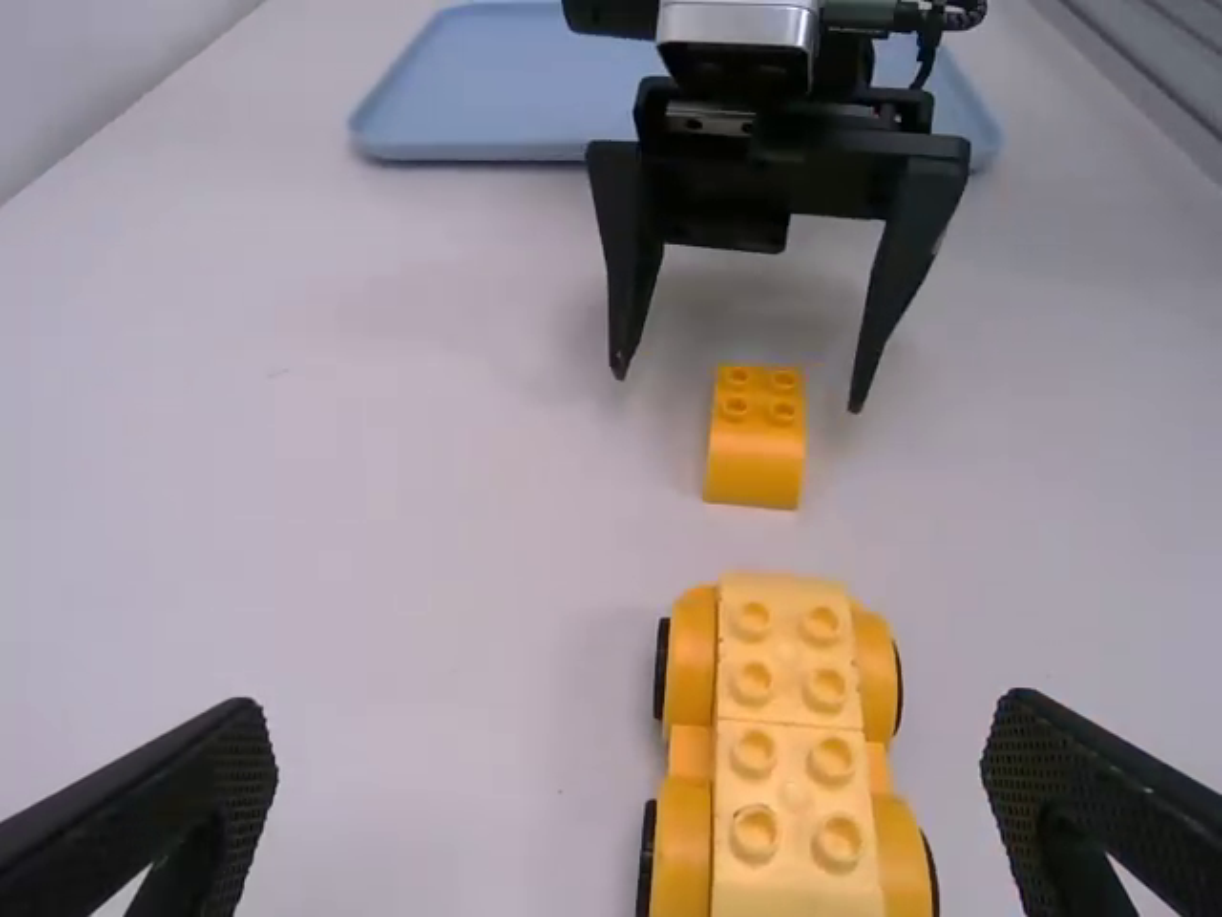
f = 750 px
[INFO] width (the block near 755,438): 0.032 metres
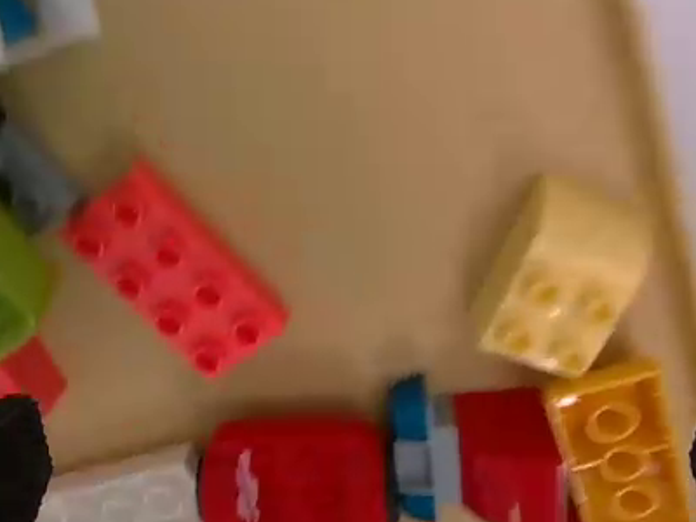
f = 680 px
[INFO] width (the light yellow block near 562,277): 0.037 metres
